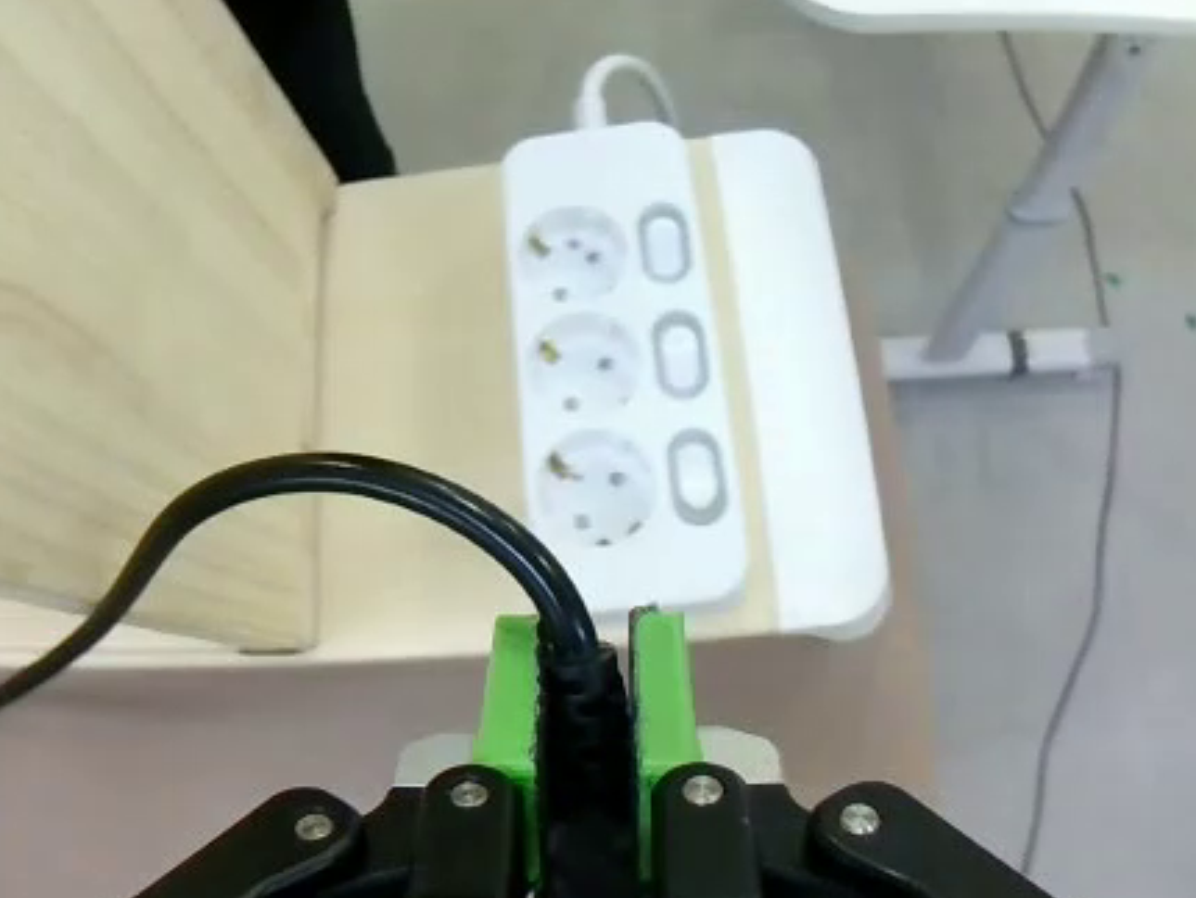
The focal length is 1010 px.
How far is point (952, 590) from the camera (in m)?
1.243
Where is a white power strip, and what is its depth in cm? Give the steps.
Pixel: (632, 482)
Endpoints: (517, 379), (720, 361)
Size in pixels = sqrt((720 - 517)**2 + (379 - 361)**2) = 204 px
Physical size ~ 6.7 cm
Depth = focal length * physical size / size in pixels = 1010 * 6.7 / 204 = 33.2 cm
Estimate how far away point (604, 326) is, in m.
0.337
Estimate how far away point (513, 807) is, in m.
0.101
